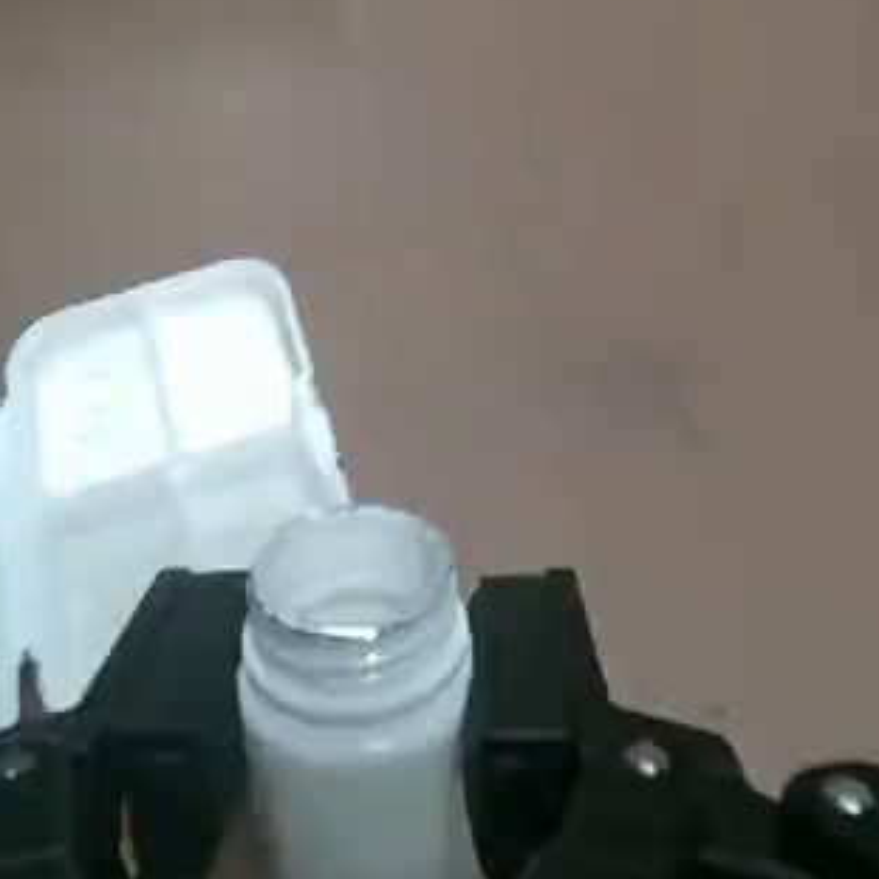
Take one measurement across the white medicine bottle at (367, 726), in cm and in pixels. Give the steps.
Real span ≈ 2.3 cm
Opposite edges: (245, 731), (463, 723)
Apparent span = √((463 - 245)² + (731 - 723)²) = 218 px
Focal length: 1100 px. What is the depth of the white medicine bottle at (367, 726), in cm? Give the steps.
Distance from the camera = focal length · real span / apparent span = 1100 · 2.3 / 218 = 11.6 cm
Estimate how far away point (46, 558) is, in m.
0.25
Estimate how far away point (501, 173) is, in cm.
34.4
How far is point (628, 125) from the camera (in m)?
0.36
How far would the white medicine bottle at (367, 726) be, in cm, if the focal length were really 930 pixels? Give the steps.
Distance from the camera = focal length · real span / apparent span = 930 · 2.3 / 218 = 9.8 cm
